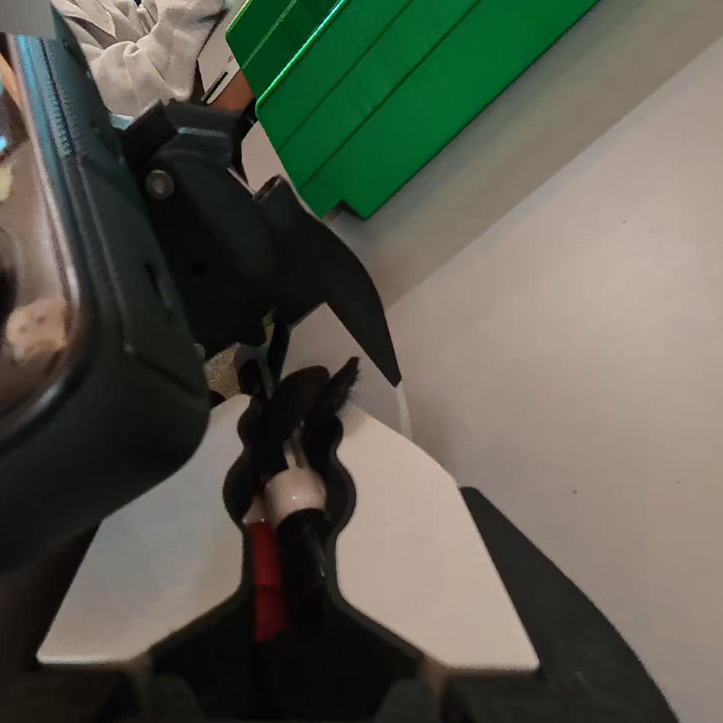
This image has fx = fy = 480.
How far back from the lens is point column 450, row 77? 30.2cm
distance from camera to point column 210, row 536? 7.6cm
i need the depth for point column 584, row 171 25.2cm
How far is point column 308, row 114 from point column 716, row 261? 20.4cm
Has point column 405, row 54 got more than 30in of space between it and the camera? no
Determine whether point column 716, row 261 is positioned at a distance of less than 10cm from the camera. no
